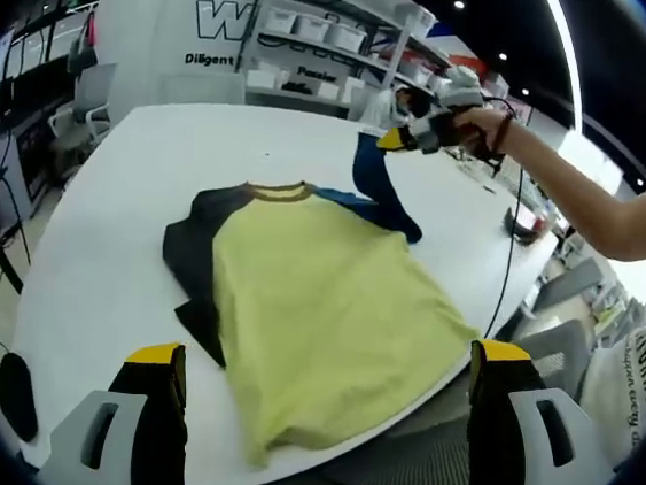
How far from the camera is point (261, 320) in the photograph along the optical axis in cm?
24.1

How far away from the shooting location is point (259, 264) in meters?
0.300

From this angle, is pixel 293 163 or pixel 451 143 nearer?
pixel 451 143

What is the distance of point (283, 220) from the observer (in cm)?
38.1

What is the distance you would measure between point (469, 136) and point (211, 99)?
3.693 feet

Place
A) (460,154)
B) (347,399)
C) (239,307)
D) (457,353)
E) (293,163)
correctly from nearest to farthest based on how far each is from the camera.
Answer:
(347,399), (239,307), (457,353), (293,163), (460,154)

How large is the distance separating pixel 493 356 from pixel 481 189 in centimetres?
133.3

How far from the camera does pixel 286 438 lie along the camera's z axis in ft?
0.504

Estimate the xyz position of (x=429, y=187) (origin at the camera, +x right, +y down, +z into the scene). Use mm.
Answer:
(362, -184, 755)

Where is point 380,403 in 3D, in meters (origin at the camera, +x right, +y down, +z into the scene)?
(0.058, 0.165, 0.205)

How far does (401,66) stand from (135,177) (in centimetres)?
331.0

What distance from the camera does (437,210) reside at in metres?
0.624

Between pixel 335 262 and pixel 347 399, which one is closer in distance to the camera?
pixel 347 399

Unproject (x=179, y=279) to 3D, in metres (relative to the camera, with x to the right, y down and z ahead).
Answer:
(-0.166, 0.044, 0.245)

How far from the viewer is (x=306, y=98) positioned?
197.0 centimetres

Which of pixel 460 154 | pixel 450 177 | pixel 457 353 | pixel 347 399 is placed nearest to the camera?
pixel 347 399

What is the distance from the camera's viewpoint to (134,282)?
0.730 ft

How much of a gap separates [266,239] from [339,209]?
0.549ft

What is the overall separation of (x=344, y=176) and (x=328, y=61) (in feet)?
8.665

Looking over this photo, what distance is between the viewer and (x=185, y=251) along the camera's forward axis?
26.0cm

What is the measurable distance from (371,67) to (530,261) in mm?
2871

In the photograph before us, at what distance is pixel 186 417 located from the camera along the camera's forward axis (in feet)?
0.477

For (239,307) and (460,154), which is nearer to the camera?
(239,307)
